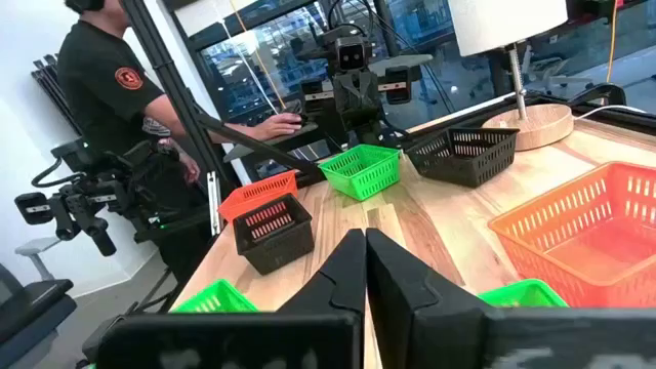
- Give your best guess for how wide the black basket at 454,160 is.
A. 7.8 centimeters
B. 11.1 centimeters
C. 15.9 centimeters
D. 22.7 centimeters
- C
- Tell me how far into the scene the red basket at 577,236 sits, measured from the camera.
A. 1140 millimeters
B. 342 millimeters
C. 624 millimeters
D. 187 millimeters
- B
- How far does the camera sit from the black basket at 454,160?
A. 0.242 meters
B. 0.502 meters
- B
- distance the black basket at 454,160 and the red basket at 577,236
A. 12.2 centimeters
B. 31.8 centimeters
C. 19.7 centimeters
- C
